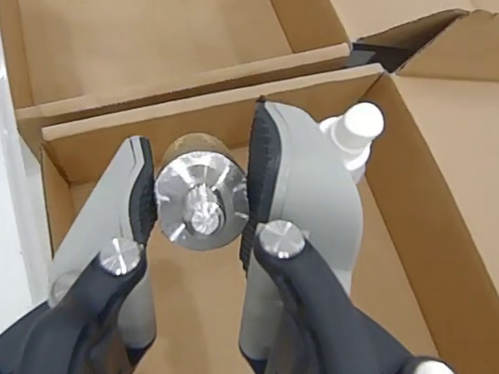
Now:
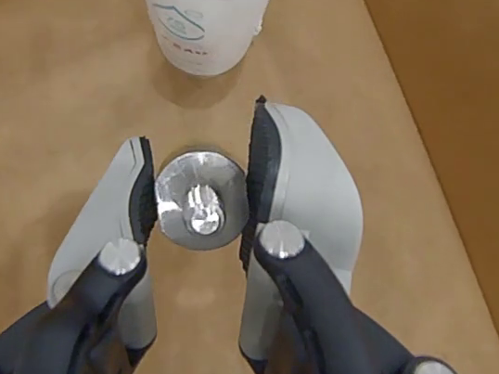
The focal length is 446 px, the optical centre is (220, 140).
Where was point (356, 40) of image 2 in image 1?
[370, 221]
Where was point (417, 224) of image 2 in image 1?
[412, 345]
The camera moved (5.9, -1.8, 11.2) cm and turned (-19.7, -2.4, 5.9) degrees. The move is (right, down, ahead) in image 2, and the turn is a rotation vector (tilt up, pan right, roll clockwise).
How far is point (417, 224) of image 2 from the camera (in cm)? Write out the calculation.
Same point in image 1: (412, 345)
Lens distortion: too large to triangulate
Estimated depth ≈ 18.5 cm
